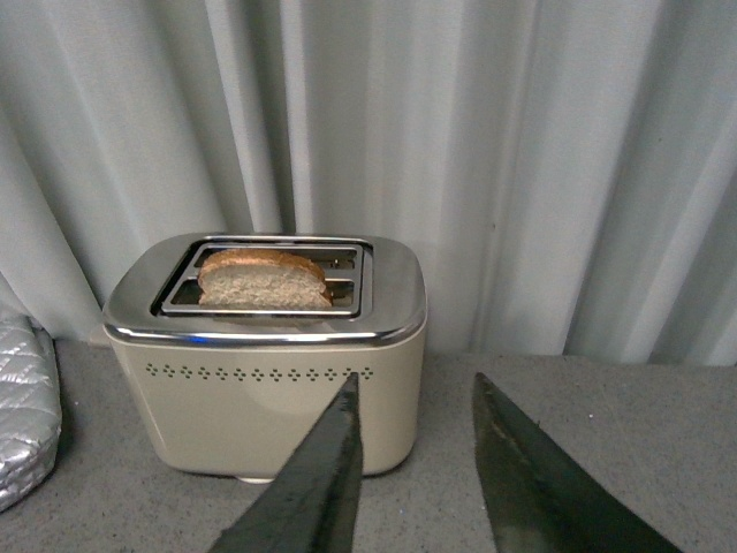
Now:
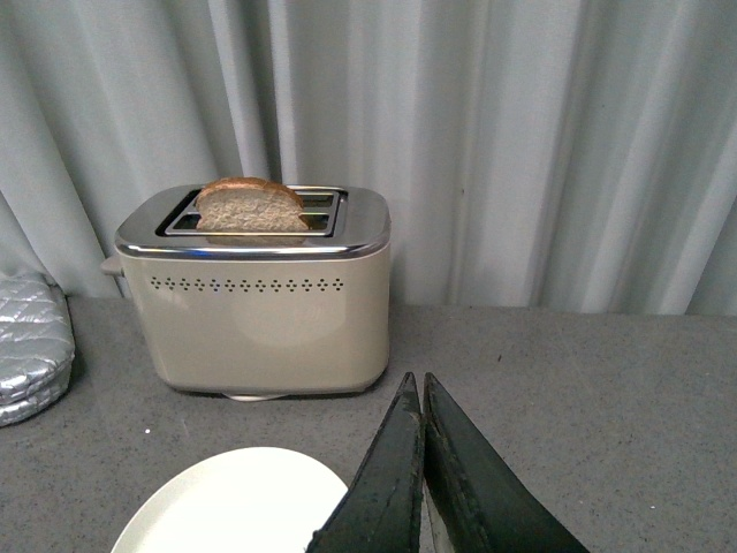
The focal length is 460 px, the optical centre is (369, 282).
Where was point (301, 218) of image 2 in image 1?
[323, 294]
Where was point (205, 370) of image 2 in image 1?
[210, 455]
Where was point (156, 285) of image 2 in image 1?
[152, 372]
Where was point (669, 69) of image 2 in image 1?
out of view
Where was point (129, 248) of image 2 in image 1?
[119, 331]
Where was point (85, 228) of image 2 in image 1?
[73, 270]
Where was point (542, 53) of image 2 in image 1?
[601, 86]
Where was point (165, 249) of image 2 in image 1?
[162, 334]
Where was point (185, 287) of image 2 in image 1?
[187, 375]
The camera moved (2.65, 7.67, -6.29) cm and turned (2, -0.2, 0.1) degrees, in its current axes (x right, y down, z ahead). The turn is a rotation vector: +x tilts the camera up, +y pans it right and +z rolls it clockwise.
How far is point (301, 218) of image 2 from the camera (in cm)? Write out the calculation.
Match in image 1: (323, 294)
Lens distortion: small
Corrected for the turn = (323, 294) rotated by (-2, 0.2, -0.1) degrees = (325, 310)
Shift in y = 310 - 218 = 92 px
Pixels from centre = 310 - 282 = 28 px
Depth = (focal length * move down - pixels from centre * move ahead) / shift = (460 * 7.67 - 28 * (-6.29)) / 92 = (3528.2 - (-176.12)) / 92 = 3704.32 / 92 = 40.3 cm
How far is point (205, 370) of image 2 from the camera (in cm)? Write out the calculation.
Match in image 1: (210, 455)
Lens distortion: small
Corrected for the turn = (210, 455) rotated by (-2, 0.2, -0.1) degrees = (210, 474)
Shift in y = 474 - 370 = 104 px
Pixels from centre = 474 - 282 = 192 px
Depth = (focal length * move down - pixels from centre * move ahead) / shift = (460 * 7.67 - 192 * (-6.29)) / 104 = (3528.2 - (-1207.68)) / 104 = 4735.88 / 104 = 45.5 cm
